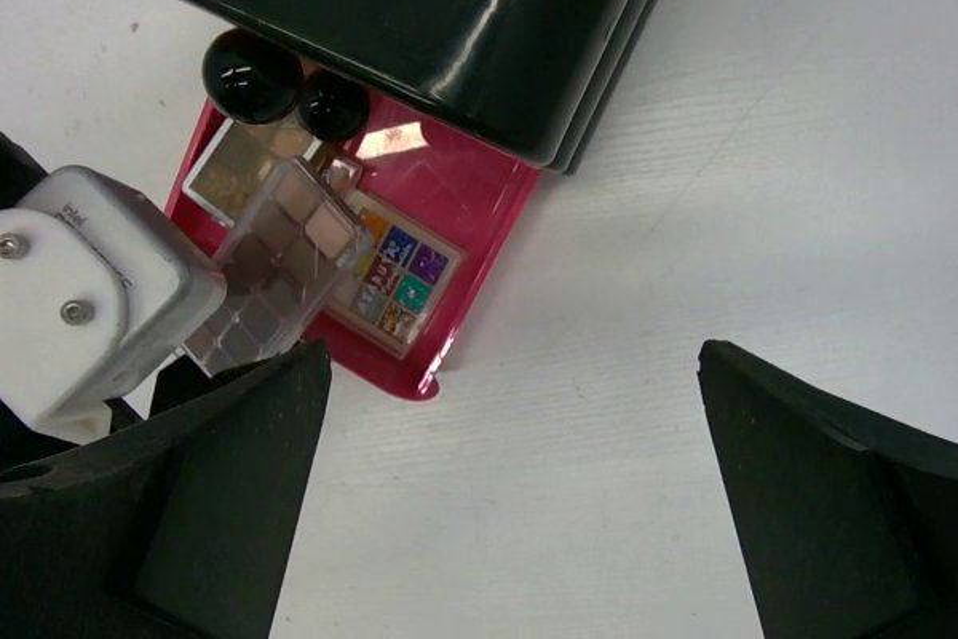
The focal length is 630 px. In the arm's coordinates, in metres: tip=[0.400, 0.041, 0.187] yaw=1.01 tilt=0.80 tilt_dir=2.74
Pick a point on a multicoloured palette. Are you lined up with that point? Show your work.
Multicoloured palette: pixel (395, 286)
Where the gripper would land if lowered vertically: (573, 283)
Gap right in the image ≈ -0.095 m
Gap up in the image ≈ -0.001 m
Image right, in the arm's axes = (cos(yaw), sin(yaw)) = (cos(1.01), sin(1.01)) = (0.532, 0.847)
Image up, in the arm's axes = (-sin(yaw), cos(yaw)) = (-0.847, 0.532)
Move = gap right × image right + gap up × image up = -0.095 × (0.532, 0.847) + (-0.001) × (-0.847, 0.532) = (-0.050, -0.081) m
Target = tip + move = (0.400, 0.041) + (-0.050, -0.081) = (0.350, -0.040) m
Length of the move = √((-0.050)² + (-0.081)²) = 0.095 m
Lined up (within 0.02 m)? 0.095 ≥ 0.02, so no
